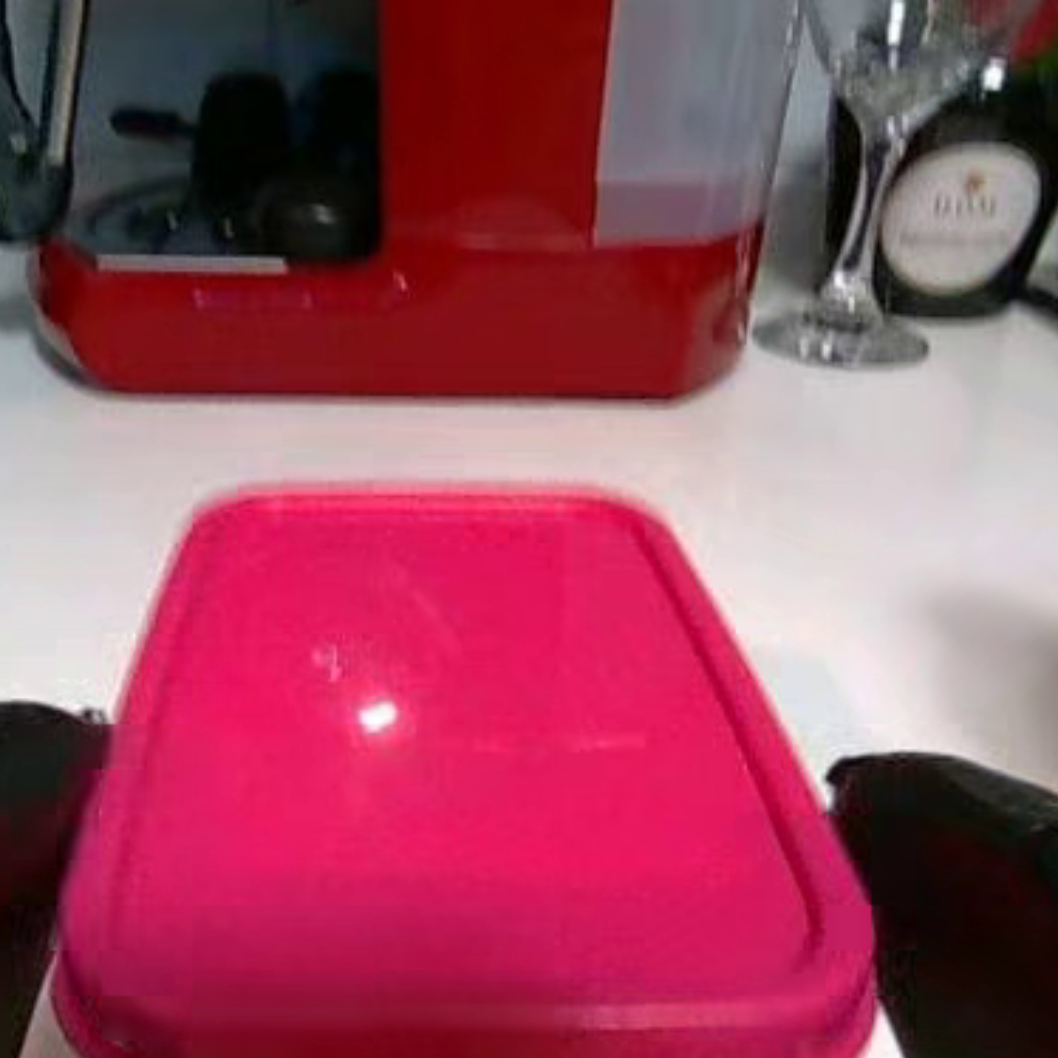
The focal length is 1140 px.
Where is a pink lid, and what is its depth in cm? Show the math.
Position in the image: (459, 827)
Endpoints: (97, 801), (813, 801)
Size in the image = 813 − 97 = 716 px
Real size ≈ 5.7 cm
Depth = focal length × real size / size in the image = 1140 × 5.7 / 716 = 9.1 cm
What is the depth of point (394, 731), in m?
0.10
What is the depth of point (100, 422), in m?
0.34
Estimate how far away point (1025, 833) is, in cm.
7.7
